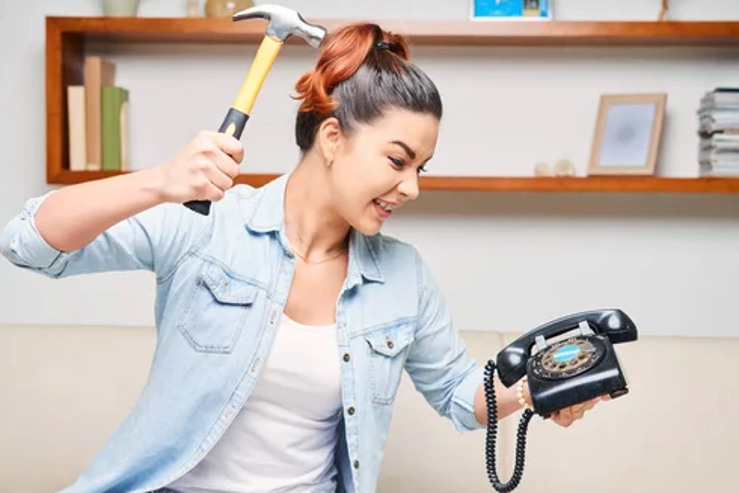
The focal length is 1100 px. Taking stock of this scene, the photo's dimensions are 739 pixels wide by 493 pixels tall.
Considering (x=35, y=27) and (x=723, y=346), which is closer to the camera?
(x=723, y=346)

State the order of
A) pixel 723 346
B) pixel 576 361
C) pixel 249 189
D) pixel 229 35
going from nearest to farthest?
1. pixel 576 361
2. pixel 249 189
3. pixel 723 346
4. pixel 229 35

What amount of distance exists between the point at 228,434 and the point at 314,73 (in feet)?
1.94

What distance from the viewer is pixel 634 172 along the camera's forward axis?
2874 millimetres

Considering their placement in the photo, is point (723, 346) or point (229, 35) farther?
point (229, 35)

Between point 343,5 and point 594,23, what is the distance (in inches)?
27.1

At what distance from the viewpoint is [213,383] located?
5.60ft

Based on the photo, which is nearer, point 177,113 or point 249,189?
point 249,189

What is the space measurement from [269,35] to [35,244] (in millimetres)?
427

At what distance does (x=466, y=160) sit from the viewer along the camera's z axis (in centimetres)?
304

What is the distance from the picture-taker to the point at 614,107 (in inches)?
116

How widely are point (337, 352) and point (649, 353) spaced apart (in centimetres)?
89

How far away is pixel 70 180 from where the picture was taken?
2860mm

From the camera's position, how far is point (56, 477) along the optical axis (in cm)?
225

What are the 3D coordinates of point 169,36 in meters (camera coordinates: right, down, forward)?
(-0.54, -0.56, 2.96)

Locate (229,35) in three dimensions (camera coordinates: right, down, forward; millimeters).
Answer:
(-367, -555, 2893)

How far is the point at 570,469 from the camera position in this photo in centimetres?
228

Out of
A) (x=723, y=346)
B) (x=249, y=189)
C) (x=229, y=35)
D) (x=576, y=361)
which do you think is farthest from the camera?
(x=229, y=35)

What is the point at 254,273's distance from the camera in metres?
1.76

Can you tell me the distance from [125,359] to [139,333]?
0.07 metres

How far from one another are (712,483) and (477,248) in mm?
1014

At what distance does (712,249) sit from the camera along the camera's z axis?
3.05m

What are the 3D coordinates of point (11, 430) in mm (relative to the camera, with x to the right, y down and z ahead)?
(-742, 381, 2269)
